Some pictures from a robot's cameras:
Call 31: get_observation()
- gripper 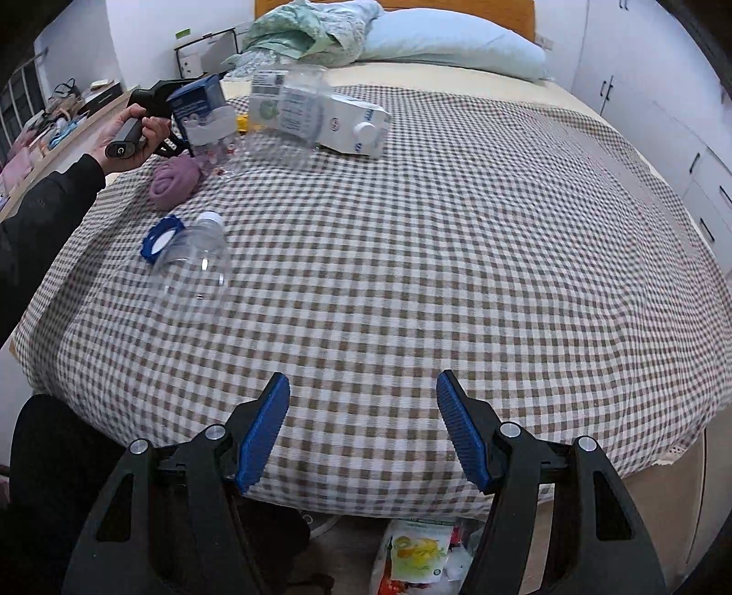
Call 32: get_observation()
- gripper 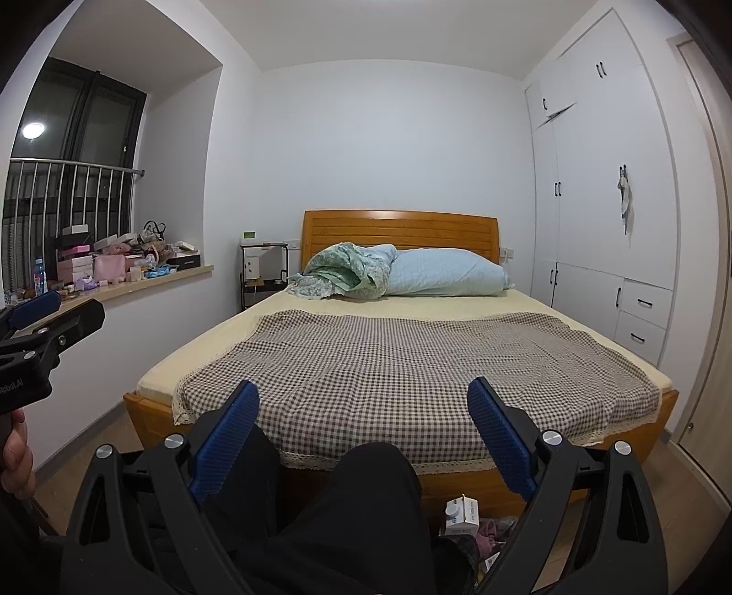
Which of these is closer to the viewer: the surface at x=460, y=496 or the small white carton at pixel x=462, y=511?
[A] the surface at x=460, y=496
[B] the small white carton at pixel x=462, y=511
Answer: B
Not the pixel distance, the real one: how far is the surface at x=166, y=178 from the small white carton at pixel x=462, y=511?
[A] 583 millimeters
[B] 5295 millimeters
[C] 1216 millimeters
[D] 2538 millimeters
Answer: D
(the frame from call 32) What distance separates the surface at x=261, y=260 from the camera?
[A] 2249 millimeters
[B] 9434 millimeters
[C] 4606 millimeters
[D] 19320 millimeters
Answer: A
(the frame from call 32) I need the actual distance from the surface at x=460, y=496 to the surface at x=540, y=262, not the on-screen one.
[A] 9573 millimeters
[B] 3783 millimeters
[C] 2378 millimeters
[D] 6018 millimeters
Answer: C
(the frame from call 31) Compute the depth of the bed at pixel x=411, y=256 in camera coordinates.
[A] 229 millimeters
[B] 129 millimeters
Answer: A
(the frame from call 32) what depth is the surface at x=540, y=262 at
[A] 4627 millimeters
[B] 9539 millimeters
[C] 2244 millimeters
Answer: C
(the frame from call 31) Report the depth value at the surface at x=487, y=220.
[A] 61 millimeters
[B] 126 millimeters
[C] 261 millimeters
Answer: C
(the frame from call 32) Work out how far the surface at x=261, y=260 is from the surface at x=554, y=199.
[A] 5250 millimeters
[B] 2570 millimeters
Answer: B
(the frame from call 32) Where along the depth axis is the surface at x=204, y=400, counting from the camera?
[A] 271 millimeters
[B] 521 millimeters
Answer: B
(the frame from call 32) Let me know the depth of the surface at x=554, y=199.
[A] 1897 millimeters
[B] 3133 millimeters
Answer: A
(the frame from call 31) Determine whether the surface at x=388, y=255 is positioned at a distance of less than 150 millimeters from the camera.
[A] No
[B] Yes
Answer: A
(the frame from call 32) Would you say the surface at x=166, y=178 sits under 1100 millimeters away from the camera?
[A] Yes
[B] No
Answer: B
